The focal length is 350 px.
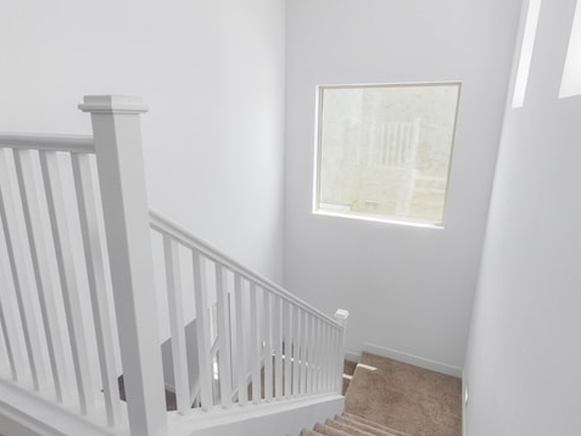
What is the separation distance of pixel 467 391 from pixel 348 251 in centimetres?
175

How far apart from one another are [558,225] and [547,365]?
0.46m

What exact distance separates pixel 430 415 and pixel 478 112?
2.98m

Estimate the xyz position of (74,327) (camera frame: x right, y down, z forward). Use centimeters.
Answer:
(-63, 32, 101)

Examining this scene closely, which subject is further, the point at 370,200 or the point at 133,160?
the point at 370,200

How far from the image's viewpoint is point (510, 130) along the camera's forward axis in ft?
8.17

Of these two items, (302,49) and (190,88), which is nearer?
(190,88)

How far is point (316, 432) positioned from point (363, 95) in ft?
10.3

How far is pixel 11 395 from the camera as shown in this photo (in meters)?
1.18

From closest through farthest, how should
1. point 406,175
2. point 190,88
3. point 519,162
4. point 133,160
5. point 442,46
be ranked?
point 133,160
point 519,162
point 190,88
point 442,46
point 406,175

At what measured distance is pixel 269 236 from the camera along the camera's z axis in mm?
4013

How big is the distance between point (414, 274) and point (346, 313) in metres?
1.23

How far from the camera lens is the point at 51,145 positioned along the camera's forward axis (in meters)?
0.83

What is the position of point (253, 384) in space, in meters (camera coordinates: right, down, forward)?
(-0.17, 0.76, 1.62)

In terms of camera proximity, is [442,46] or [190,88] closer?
[190,88]

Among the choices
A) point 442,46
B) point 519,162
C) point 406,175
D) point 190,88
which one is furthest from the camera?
point 406,175

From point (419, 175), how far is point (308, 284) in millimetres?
1869

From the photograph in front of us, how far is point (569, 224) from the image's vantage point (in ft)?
3.57

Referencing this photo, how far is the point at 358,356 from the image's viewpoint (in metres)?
4.39

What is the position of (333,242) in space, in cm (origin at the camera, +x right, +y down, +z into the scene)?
(51, 29, 416)

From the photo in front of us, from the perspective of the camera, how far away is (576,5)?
127 centimetres

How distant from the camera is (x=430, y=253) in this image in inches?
147

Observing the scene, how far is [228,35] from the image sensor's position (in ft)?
9.30
